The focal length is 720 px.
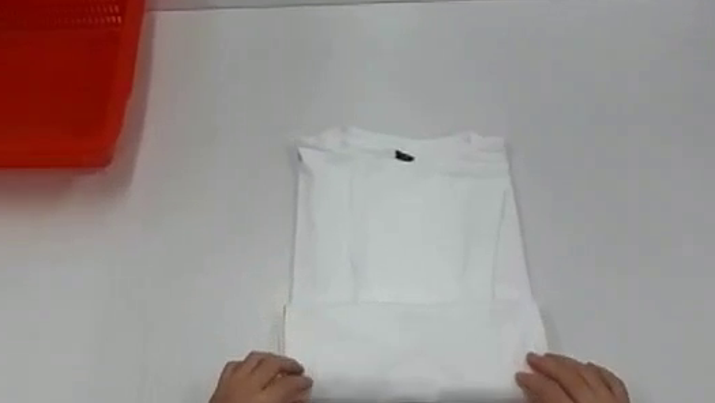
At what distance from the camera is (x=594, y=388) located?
0.620 meters

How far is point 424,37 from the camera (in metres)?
0.844

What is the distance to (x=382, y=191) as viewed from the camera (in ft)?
2.473

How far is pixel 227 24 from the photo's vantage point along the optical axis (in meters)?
0.840

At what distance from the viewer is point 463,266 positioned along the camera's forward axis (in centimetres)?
72.5

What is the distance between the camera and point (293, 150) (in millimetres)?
772

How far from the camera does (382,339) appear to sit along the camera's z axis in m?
0.686

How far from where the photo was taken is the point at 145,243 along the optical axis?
726 millimetres

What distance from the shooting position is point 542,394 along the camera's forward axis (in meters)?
0.639
